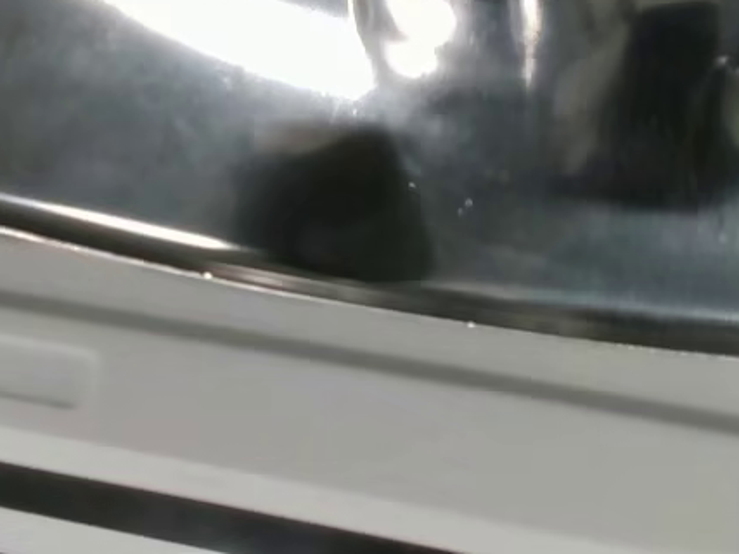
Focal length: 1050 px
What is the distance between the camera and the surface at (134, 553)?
14.0 centimetres
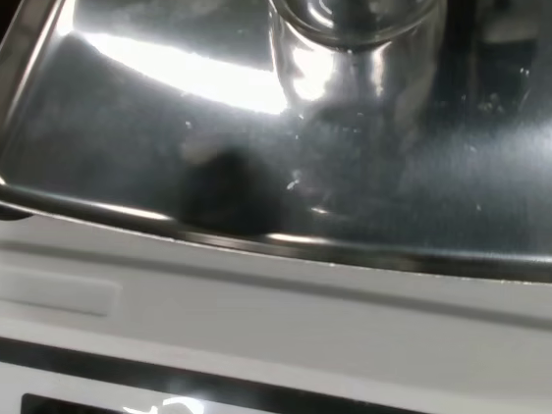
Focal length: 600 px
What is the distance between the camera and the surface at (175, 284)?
14.4 centimetres
